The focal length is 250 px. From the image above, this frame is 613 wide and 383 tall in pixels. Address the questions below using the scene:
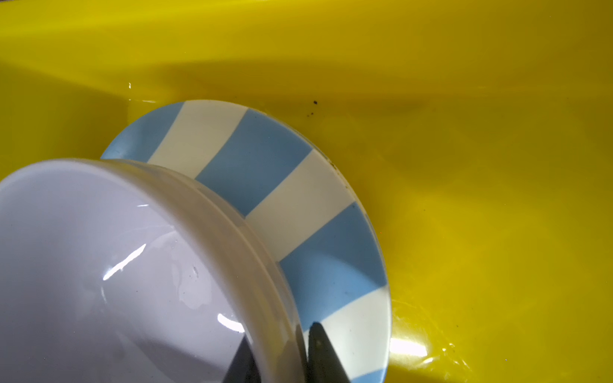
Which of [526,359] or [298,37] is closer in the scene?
[298,37]

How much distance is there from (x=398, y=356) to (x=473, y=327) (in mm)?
46

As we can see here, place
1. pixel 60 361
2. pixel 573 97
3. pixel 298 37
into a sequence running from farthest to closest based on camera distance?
1. pixel 573 97
2. pixel 60 361
3. pixel 298 37

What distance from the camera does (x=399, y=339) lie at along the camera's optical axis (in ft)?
0.53

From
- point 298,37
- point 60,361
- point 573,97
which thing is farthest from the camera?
point 573,97

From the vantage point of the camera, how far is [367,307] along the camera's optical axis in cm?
11.6

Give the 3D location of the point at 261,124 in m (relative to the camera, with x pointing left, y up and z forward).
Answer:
(0.022, 0.030, 0.119)

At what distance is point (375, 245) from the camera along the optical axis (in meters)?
0.11

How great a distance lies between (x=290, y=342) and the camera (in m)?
0.08

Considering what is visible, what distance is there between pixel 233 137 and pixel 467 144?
0.12 meters

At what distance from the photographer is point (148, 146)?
13.5cm

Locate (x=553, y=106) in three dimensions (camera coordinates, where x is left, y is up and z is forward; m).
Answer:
(-0.119, 0.038, 0.133)

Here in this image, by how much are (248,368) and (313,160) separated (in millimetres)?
78

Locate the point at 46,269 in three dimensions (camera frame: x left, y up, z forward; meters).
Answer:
(0.114, -0.032, 0.100)

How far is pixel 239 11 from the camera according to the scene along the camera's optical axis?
75mm

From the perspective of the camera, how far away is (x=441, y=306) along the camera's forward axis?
0.15 meters

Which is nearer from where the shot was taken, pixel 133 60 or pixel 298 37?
pixel 298 37

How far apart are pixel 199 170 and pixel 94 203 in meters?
0.05

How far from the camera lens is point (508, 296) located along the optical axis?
146 millimetres

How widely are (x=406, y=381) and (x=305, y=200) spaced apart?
5.19 inches

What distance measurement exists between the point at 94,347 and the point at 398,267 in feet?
0.56

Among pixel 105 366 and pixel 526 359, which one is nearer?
pixel 105 366

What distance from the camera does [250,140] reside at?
0.12m
